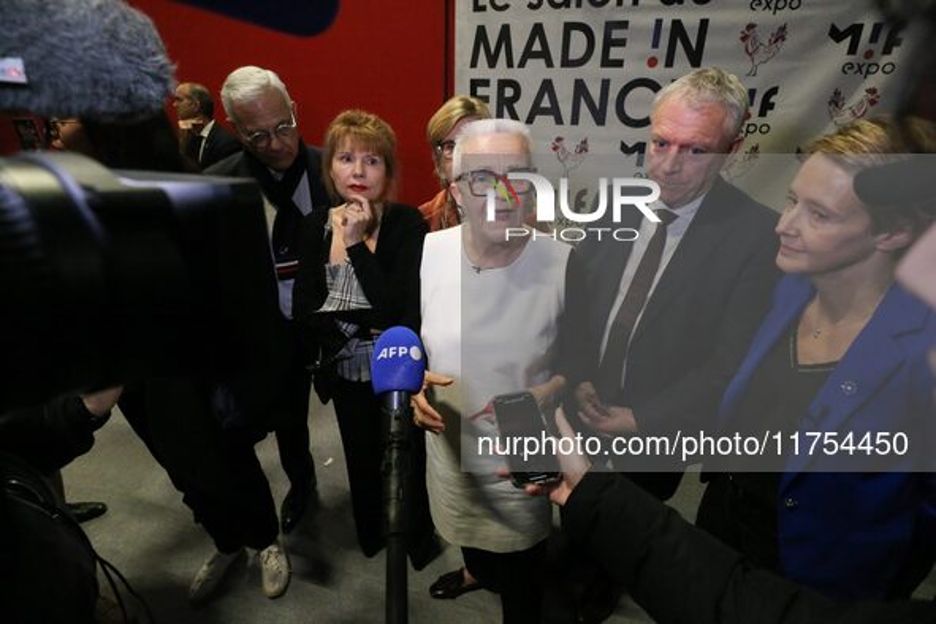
> open gripper how much for the handheld microphone seen at (398, 368)? Report lengths in centimetres. Use a full sentence.
In reality, the handheld microphone seen at (398, 368) is 7.1 centimeters wide.
> The smartphone held in hand seen at (526, 439) — how wide is it in reality? Report lengths in centimetres. Use a full sentence.
The physical width of the smartphone held in hand seen at (526, 439) comes out to 7.7 centimeters.
> How long do you think the smartphone held in hand seen at (526, 439) is? Report lengths in centimetres. Use a full sentence.
The span of the smartphone held in hand seen at (526, 439) along its longest direction is 14.5 centimeters.
> Is the handheld microphone seen at (398, 368) nearer to the camera than the man's dark suit jacket seen at (683, 317), or the other way round? Use a full sentence.
Comparing the man's dark suit jacket seen at (683, 317) and the handheld microphone seen at (398, 368), the smaller distance from the camera belongs to the handheld microphone.
